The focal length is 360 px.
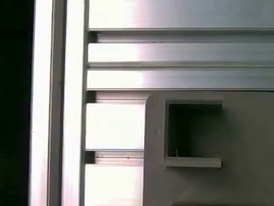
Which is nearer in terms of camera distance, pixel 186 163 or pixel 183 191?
pixel 186 163

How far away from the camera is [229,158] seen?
0.22 m

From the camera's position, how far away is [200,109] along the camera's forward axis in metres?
0.21

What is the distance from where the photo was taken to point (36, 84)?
0.26m

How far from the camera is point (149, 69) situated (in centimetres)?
24.6

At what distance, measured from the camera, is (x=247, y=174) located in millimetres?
214

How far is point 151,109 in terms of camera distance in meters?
0.23

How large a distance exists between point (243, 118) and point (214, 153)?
2.8 centimetres

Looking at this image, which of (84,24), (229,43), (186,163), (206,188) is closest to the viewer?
(186,163)

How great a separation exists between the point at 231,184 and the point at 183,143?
3.9 cm

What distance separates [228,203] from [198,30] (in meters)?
0.11

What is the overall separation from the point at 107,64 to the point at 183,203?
0.10 m

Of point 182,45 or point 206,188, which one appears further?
point 182,45

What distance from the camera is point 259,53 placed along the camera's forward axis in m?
0.23

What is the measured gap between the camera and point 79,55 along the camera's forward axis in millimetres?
256

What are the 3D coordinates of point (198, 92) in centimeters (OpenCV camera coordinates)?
(4.0, -0.7, 23.5)

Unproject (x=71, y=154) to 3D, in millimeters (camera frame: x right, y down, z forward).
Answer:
(-43, 34, 246)

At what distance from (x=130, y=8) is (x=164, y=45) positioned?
3.4 cm

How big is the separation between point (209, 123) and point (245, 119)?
0.074 feet

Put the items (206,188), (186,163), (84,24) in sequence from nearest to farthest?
(186,163) < (206,188) < (84,24)

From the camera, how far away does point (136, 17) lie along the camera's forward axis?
252 mm

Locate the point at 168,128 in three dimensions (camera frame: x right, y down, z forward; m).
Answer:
(0.017, 0.013, 0.194)
